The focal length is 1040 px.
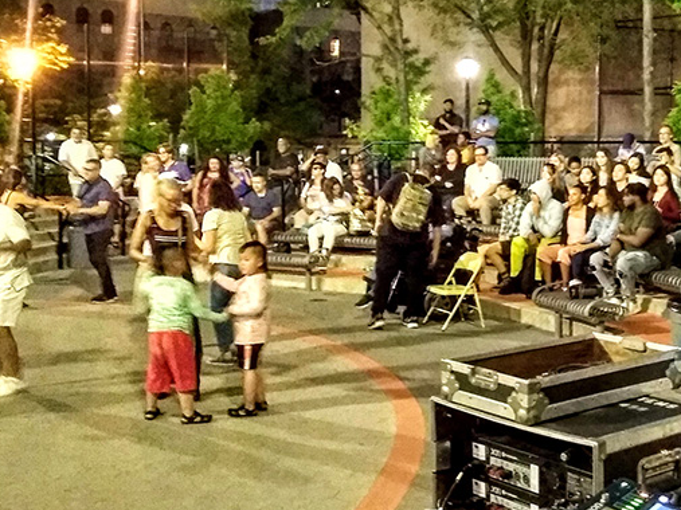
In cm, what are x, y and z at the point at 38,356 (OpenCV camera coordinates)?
(-280, 94, 1002)

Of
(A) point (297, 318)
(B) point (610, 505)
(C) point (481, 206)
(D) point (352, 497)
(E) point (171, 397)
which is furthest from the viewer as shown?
(C) point (481, 206)

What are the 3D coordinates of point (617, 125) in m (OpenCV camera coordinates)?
(7.59, -3.55, 27.91)

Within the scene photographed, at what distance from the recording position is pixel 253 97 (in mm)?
33778

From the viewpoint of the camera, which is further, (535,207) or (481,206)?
(481,206)

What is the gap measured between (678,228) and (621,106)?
16671mm

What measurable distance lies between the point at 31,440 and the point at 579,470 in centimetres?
495

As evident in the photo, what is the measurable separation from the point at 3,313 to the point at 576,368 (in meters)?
5.68

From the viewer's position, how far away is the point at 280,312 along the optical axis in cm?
1258

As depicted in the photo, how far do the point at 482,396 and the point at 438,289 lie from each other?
762 cm

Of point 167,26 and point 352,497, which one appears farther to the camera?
point 167,26

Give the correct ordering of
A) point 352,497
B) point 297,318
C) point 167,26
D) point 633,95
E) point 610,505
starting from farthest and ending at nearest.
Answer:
1. point 167,26
2. point 633,95
3. point 297,318
4. point 352,497
5. point 610,505

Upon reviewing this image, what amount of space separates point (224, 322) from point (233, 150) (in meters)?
19.3

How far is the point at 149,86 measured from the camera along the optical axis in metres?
33.2

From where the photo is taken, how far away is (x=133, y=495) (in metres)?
6.24

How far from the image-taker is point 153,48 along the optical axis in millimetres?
47773

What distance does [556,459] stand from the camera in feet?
11.3

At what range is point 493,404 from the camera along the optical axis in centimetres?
361

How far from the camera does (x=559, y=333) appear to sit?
10623 millimetres

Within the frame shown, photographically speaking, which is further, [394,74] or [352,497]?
[394,74]

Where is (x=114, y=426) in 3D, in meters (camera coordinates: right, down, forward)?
(-1.60, 1.22, 7.65)

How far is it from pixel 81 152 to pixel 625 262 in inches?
401

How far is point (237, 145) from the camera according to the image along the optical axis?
92.1 ft
